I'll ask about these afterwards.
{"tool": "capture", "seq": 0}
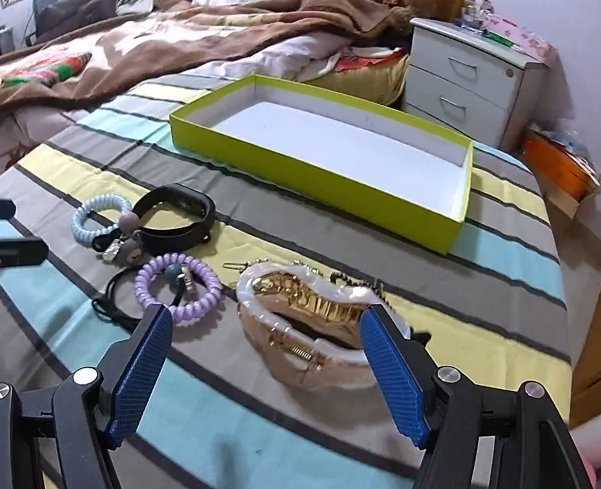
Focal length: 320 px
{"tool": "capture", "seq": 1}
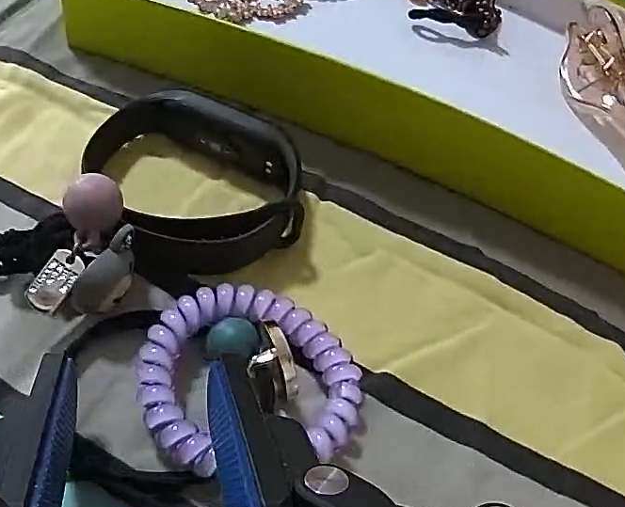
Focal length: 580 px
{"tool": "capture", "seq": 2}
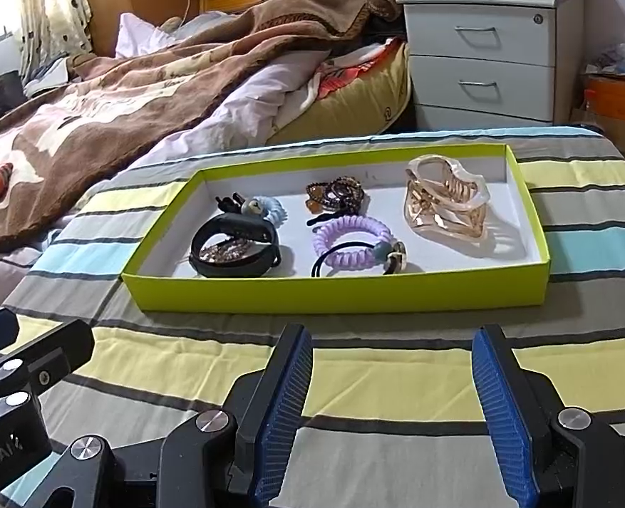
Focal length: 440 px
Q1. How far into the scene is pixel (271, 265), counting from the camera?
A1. I'd say 298mm.

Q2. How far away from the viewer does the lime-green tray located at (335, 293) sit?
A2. That's 247mm.

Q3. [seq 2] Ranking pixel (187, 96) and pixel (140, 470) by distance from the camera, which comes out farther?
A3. pixel (187, 96)

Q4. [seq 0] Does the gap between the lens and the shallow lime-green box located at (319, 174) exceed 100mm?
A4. Yes.

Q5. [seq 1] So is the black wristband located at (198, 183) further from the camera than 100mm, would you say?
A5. Yes.

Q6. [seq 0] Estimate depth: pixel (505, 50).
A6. Maybe 686mm.

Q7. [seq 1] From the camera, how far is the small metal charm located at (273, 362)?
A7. Maybe 131mm.

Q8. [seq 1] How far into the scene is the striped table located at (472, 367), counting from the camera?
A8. Close to 153mm.

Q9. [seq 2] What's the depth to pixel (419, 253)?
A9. Maybe 285mm.

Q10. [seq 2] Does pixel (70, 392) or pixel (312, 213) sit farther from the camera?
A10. Pixel (312, 213) lies farther out.

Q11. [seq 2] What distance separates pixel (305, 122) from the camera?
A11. 911mm, roughly.

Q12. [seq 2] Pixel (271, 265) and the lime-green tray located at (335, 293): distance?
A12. About 67mm, straight-line.

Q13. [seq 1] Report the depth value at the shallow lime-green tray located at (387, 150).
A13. Approximately 184mm.

